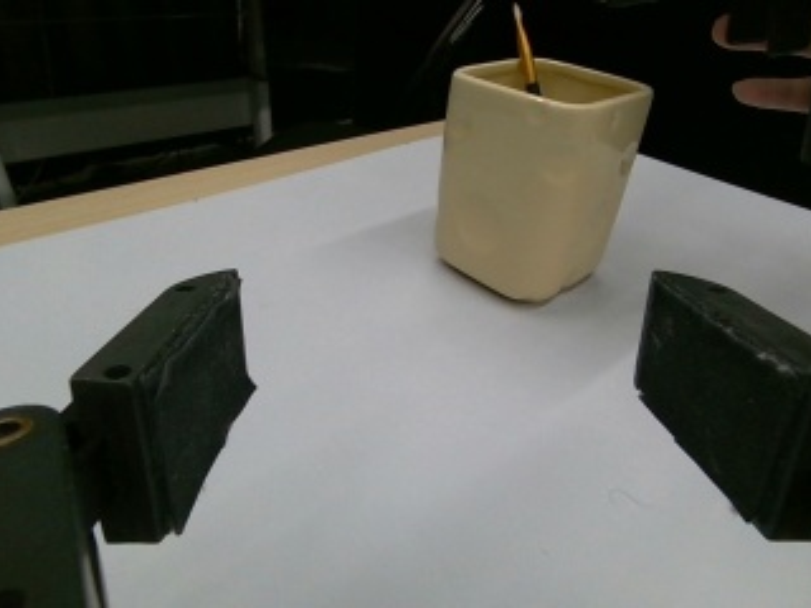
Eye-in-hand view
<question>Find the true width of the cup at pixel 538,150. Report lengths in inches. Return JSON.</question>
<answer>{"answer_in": 3.8}</answer>
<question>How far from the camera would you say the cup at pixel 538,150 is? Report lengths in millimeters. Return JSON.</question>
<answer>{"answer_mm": 249}</answer>
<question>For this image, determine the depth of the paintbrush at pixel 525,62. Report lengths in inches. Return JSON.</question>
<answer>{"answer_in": 12.1}</answer>
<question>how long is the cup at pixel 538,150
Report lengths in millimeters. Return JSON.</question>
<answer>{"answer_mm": 135}</answer>
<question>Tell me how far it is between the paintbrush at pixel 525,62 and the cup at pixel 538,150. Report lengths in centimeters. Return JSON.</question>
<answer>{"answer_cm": 8.7}</answer>
